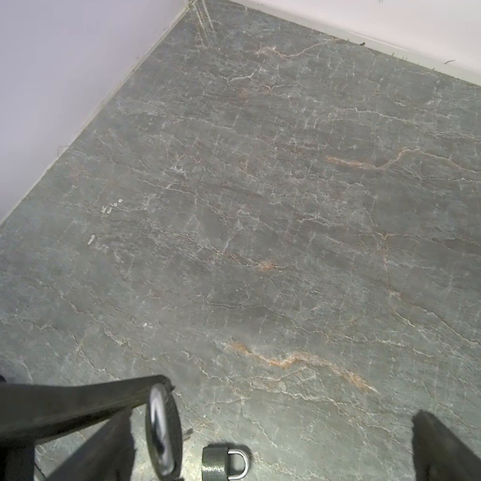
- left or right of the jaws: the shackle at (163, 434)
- Left.
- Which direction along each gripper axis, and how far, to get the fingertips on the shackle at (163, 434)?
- Left 0.040 m, down 0.027 m, forward 0.019 m.
